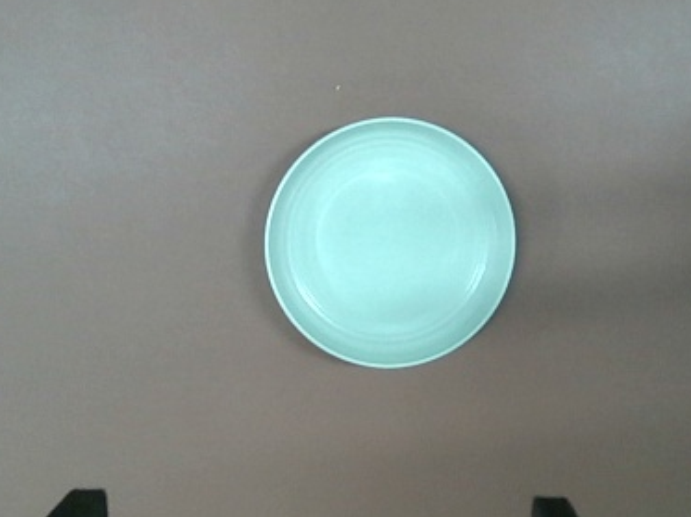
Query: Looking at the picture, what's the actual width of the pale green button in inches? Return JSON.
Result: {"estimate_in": 7.2}
